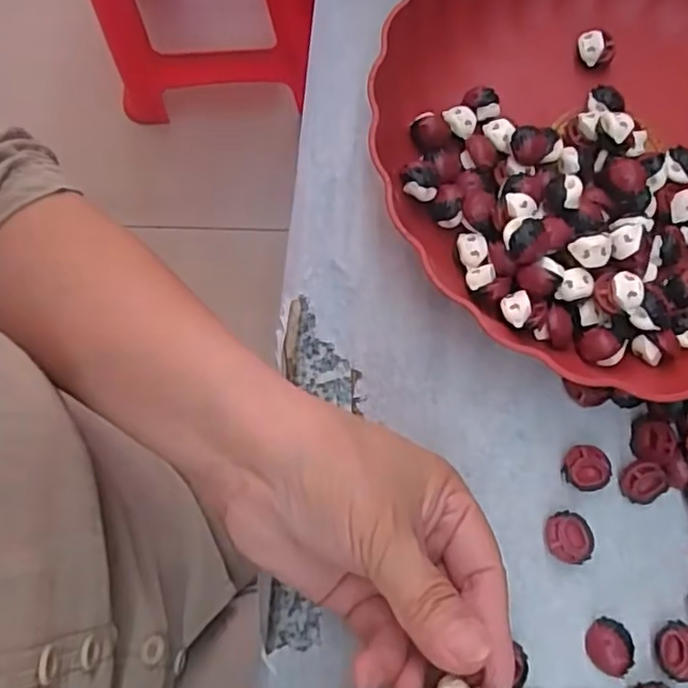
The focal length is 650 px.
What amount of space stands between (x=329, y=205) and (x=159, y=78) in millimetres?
946

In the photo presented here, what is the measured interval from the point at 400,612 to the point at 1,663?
127 millimetres

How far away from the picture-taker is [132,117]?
4.041ft

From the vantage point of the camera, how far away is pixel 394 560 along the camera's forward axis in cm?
22.7

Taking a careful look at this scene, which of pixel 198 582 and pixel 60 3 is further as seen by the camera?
pixel 60 3

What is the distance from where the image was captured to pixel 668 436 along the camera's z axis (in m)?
0.276

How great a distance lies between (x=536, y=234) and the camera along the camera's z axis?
265 mm

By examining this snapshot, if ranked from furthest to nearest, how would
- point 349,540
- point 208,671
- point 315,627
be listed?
point 208,671 > point 315,627 > point 349,540

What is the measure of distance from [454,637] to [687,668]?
0.119 m

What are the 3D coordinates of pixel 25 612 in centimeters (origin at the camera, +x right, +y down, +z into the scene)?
(-10.5, 8.8, 23.8)

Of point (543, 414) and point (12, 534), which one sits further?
point (543, 414)

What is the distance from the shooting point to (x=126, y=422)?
0.285 meters

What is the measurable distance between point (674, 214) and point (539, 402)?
113 mm

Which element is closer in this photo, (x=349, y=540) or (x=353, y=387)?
(x=349, y=540)

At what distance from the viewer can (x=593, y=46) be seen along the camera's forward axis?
314mm

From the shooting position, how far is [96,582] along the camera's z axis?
11.20 inches

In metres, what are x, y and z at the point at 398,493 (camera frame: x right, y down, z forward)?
(0.020, 0.051, 0.237)

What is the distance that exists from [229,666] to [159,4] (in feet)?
4.860

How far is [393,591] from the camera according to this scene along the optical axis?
22.5 centimetres

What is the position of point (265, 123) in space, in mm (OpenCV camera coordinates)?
(-137, -399, 1137)

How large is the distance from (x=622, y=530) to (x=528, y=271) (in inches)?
4.66

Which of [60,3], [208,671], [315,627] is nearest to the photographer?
[315,627]

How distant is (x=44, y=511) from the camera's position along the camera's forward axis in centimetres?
25.2
